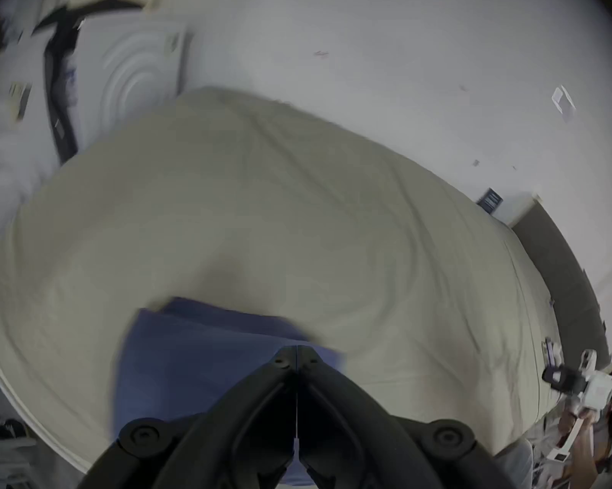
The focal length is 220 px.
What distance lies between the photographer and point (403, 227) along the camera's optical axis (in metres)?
0.45

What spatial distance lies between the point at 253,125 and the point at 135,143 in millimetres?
321

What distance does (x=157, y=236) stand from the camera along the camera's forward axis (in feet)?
0.84

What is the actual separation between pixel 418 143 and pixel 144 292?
3.986 ft

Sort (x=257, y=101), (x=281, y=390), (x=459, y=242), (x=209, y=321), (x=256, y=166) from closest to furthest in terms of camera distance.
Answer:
(x=281, y=390), (x=209, y=321), (x=256, y=166), (x=459, y=242), (x=257, y=101)

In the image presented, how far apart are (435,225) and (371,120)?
66.9 centimetres

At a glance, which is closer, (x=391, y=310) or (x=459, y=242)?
(x=391, y=310)

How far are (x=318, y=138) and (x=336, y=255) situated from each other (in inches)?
17.56

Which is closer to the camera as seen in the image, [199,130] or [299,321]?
[299,321]

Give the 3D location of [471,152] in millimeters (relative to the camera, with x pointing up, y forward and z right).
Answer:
(518, 914, 918)

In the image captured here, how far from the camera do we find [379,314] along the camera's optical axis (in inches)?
11.48

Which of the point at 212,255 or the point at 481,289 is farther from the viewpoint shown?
the point at 481,289

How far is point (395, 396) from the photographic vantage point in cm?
22.0

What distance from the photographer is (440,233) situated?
0.50 m

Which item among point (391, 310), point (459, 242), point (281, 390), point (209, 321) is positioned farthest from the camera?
point (459, 242)

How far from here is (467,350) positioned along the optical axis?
0.30 meters

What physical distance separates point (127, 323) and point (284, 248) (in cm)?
23.1

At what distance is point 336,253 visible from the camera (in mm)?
337

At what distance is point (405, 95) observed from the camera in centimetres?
78.7

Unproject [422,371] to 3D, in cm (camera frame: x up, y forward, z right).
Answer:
(-18.3, 25.3, 17.2)

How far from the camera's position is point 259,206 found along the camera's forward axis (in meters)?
0.35

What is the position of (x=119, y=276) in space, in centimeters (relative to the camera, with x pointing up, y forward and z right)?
(-3.7, 20.4, -23.4)

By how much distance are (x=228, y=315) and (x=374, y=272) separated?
0.23 metres
